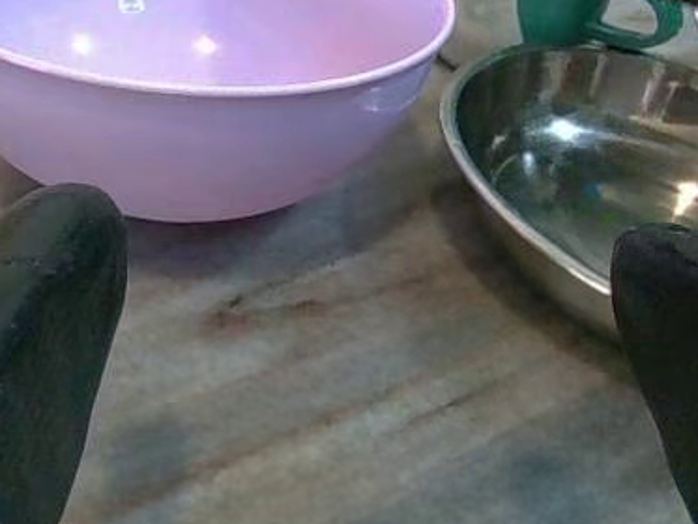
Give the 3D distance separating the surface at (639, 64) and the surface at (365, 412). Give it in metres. approximately 0.181 metres
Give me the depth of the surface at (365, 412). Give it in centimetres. approximately 17.8 centimetres
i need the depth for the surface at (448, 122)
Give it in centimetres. approximately 22.5 centimetres
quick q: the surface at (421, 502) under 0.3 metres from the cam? yes
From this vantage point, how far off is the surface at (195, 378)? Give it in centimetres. approximately 17.6 centimetres
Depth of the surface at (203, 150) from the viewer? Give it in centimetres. approximately 16.1 centimetres
